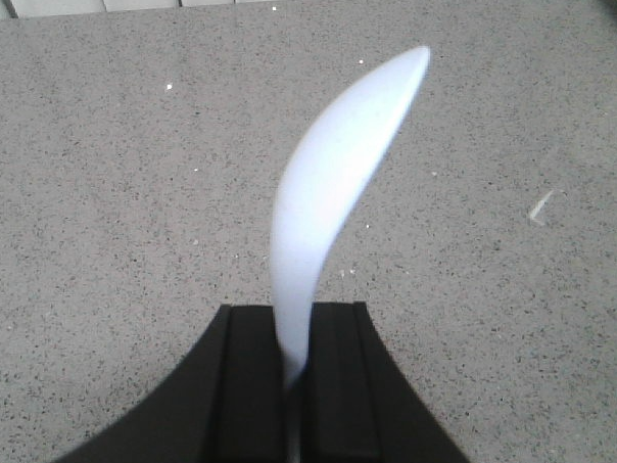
Measured from the camera, the spot at pixel (263, 20) is 55.6 centimeters away.
The picture puts the spot at pixel (568, 416) at a depth of 36.3 centimeters.
From the viewpoint of this photo, the spot at pixel (22, 337) is 36.9 centimeters away.
The z-distance from the camera to the spot at pixel (339, 315) is 10.8 centimeters.
